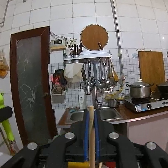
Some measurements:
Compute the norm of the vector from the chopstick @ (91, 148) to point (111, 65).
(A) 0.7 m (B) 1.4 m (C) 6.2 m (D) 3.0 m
(B)
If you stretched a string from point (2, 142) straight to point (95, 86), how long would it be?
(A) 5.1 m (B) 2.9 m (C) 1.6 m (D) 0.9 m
(C)
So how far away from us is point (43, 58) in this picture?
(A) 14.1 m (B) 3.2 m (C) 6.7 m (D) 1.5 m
(D)
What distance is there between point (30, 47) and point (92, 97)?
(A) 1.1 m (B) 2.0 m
(A)
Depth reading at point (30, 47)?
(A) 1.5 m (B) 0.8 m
(A)
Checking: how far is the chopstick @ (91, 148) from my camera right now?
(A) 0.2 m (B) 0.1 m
(B)
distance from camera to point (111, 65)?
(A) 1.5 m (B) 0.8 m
(A)
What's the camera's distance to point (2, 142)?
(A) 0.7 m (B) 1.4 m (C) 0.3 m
(B)
